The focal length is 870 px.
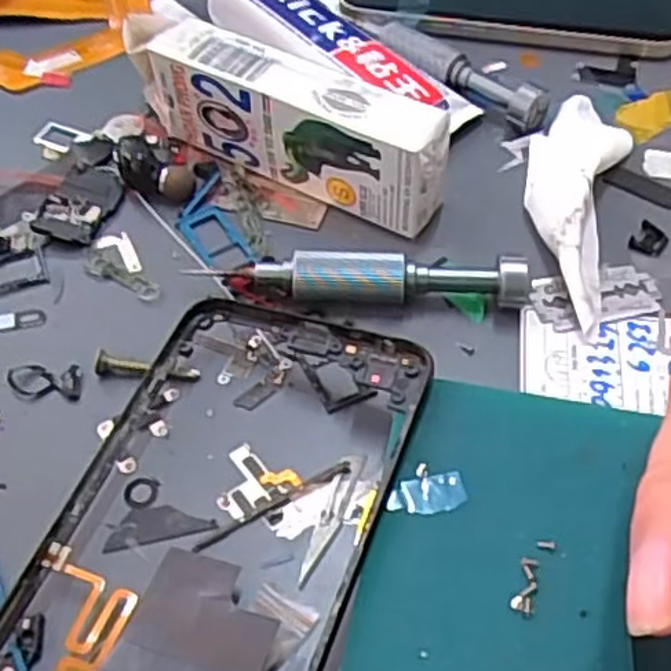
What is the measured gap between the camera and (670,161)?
1.044ft

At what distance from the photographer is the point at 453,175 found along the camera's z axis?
1.053 ft

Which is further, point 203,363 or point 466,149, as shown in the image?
point 466,149

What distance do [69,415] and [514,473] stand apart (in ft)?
0.415

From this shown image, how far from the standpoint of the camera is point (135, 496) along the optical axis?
0.237m

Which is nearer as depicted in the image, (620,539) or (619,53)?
(620,539)

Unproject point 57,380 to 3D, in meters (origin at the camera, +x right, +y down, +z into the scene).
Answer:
(-0.080, 0.013, 0.261)

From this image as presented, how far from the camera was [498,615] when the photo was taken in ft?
0.646

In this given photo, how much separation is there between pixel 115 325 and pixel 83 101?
0.114 metres

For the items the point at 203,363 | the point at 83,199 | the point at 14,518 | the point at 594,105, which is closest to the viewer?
the point at 14,518

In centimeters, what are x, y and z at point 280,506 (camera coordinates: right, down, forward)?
(-1.5, 4.6, 23.4)

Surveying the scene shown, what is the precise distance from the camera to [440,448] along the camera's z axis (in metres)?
0.224

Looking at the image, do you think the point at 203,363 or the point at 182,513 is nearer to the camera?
the point at 182,513

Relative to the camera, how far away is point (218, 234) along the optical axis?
0.296m

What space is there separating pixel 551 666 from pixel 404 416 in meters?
0.072

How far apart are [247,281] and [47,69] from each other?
14.5 cm

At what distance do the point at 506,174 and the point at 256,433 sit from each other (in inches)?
5.58

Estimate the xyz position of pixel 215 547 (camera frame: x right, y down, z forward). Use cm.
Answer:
(-3.1, 5.5, 22.6)

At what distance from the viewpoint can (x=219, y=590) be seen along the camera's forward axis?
21.1cm

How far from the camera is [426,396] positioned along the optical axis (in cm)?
23.3

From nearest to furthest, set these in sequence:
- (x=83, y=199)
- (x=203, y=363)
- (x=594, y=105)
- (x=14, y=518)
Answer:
(x=14, y=518) < (x=203, y=363) < (x=83, y=199) < (x=594, y=105)

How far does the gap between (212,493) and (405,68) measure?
182 millimetres

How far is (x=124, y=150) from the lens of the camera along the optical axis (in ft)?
1.009
